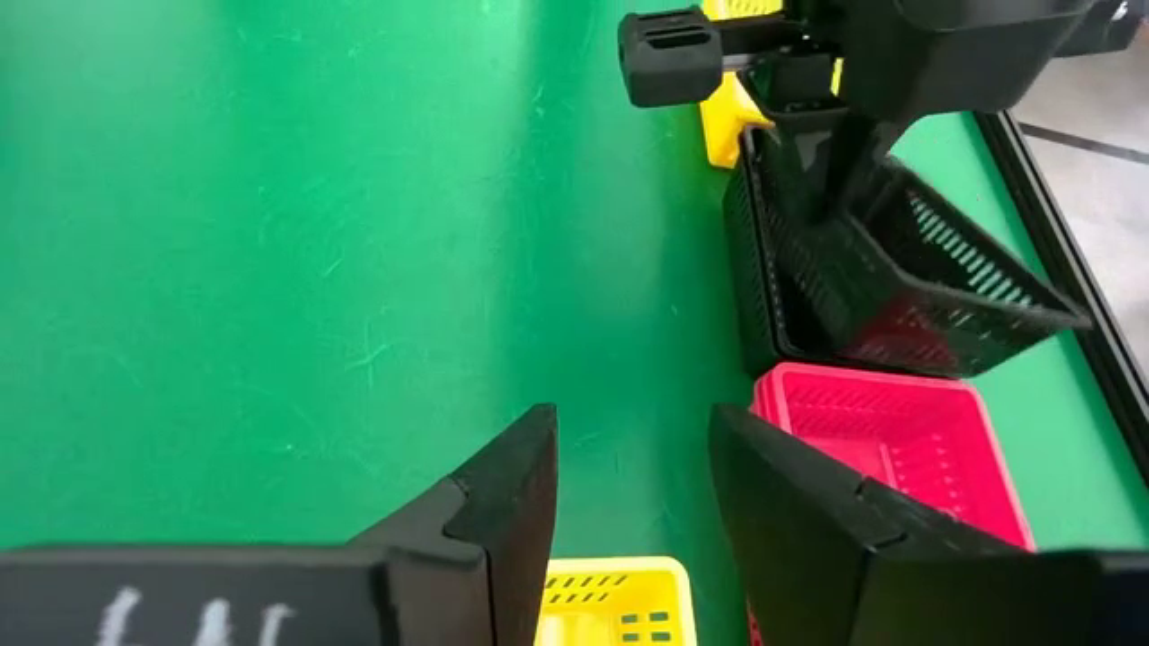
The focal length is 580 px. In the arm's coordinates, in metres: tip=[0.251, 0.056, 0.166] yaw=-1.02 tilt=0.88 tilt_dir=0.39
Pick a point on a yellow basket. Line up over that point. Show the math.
Yellow basket: at (616, 600)
Where the gripper would land: (526, 550)
Error right in the image ≈ 0.034 m
Error up in the image ≈ -0.021 m
Image right, in the arm's axes = (cos(yaw), sin(yaw)) = (cos(-1.02), sin(-1.02)) = (0.523, -0.852)
Image up, in the arm's axes = (-sin(yaw), cos(yaw)) = (0.852, 0.523)
Move = error right × image right + error up × image up = 0.034 × (0.523, -0.852) + (-0.021) × (0.852, 0.523) = (0.000, -0.040) m
New position = tip + move = (0.251, 0.056) + (0.000, -0.040) = (0.251, 0.016) m
Distance to move = √(0.000² + (-0.040)²) = 0.040 m
Lined up before the move (within 0.02 m)? 0.040 ≥ 0.02, so no
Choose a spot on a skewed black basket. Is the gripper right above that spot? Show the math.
Skewed black basket: at (930, 305)
Where the gripper would land: (526, 550)
Error right in the image ≈ 0.150 m
Error up in the image ≈ 0.086 m
Image right, in the arm's axes = (cos(yaw), sin(yaw)) = (cos(-1.02), sin(-1.02)) = (0.523, -0.852)
Image up, in the arm's axes = (-sin(yaw), cos(yaw)) = (0.852, 0.523)
Move = error right × image right + error up × image up = 0.150 × (0.523, -0.852) + 0.086 × (0.852, 0.523) = (0.152, -0.083) m
New position = tip + move = (0.251, 0.056) + (0.152, -0.083) = (0.403, -0.027) m
Distance to move = √(0.152² + (-0.083)²) = 0.173 m
Lined up (within 0.02 m)? 0.173 ≥ 0.02, so no
